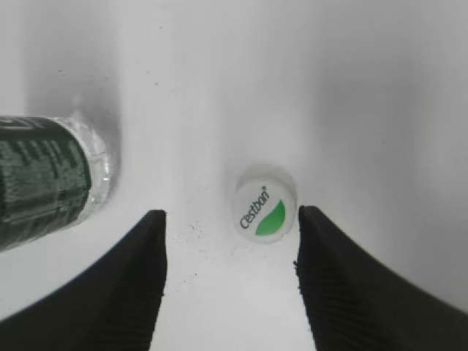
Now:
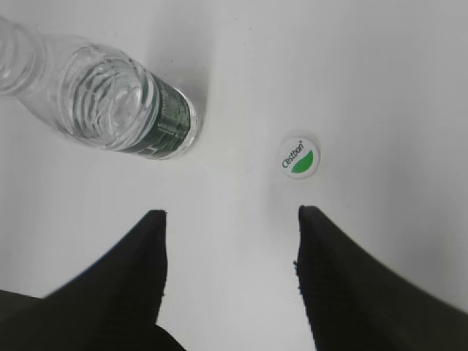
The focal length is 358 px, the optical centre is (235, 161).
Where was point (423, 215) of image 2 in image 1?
[456, 280]
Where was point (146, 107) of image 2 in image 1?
out of view
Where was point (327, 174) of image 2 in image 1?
hidden
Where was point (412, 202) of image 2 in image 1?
[440, 262]
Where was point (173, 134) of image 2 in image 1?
[55, 211]
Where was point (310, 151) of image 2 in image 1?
[279, 202]
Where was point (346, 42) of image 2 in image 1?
[319, 17]
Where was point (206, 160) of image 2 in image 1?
[133, 216]
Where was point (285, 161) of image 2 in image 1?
[244, 218]
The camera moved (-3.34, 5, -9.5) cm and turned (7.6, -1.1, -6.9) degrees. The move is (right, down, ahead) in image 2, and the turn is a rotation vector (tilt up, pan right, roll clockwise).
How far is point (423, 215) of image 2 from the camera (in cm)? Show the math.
In image 1: (456, 280)
Lens distortion: small
Without the rotation = (456, 280) rotated by (-7.6, 1.1, 6.9) degrees = (459, 366)
Shift in y = 366 - 215 = 151 px
Pixels from centre = 366 - 161 = 205 px
Depth = (focal length * move down - pixels from centre * move ahead) / shift = (358 * 5 - 205 * (-9.5)) / 151 = (1790 - (-1947.5)) / 151 = 3737.5 / 151 = 24.8 cm
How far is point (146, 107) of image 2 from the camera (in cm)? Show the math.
In image 1: out of view, so can't triangulate
Estimated depth ≈ 20.4 cm
